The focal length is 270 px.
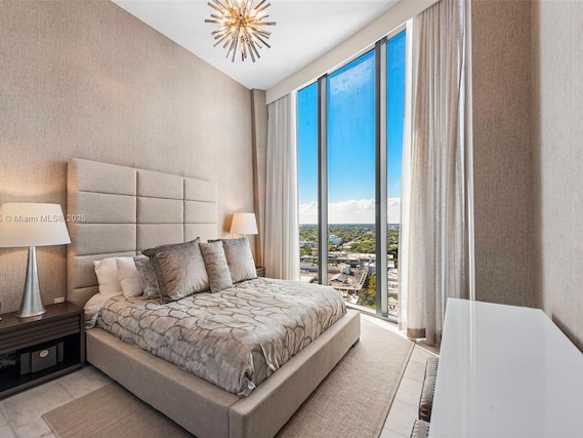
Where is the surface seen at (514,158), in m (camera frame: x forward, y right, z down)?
(1.50, 1.21, -0.33)

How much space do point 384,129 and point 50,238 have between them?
3333 mm

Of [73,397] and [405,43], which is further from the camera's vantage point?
[405,43]

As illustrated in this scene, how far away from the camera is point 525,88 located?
1464 millimetres

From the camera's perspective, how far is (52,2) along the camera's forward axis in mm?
2237

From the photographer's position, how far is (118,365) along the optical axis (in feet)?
5.89

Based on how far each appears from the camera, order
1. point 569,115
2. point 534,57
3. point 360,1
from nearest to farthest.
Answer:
point 569,115, point 534,57, point 360,1

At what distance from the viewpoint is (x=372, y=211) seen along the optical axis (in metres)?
3.32

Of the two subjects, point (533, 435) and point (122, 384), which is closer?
point (533, 435)

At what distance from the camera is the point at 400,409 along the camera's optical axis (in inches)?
68.1

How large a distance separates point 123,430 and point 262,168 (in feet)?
12.0

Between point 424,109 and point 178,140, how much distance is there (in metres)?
2.78

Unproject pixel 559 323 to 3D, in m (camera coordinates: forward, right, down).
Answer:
(1.11, 1.07, 0.42)

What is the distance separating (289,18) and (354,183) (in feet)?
6.58

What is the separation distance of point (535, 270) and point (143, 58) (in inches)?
152

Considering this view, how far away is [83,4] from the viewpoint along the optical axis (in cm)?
243

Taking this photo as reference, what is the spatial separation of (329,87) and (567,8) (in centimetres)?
305

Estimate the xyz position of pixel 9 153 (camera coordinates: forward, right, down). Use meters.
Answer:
(2.00, -2.19, -0.51)

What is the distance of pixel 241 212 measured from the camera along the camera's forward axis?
4.25 m

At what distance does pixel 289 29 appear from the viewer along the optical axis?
305cm

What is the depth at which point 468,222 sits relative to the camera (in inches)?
93.5

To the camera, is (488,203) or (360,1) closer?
(488,203)

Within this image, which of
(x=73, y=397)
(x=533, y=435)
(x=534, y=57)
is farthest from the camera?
(x=73, y=397)
